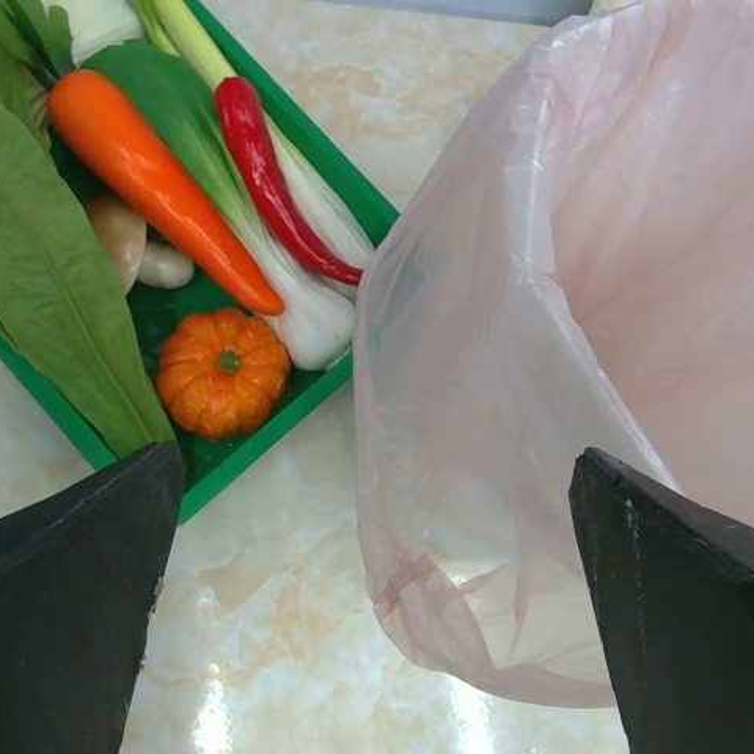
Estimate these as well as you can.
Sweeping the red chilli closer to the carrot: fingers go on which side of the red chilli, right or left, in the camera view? Right
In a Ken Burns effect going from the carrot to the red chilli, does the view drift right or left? Right
